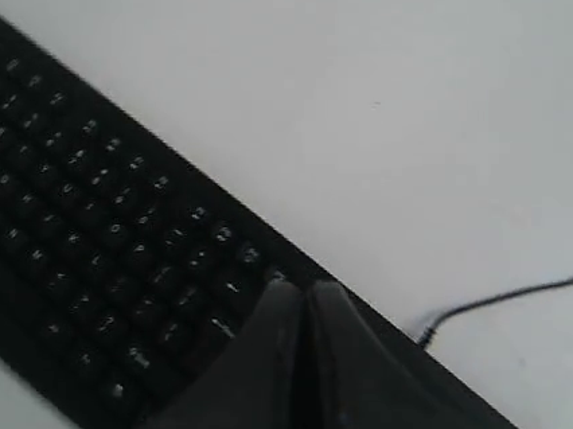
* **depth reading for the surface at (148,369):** 349 millimetres
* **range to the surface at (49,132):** 395 millimetres
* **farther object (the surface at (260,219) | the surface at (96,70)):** the surface at (96,70)
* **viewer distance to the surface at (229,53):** 415 millimetres
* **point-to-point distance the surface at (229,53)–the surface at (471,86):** 150 millimetres
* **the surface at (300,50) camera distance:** 406 millimetres
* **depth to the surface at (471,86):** 385 millimetres
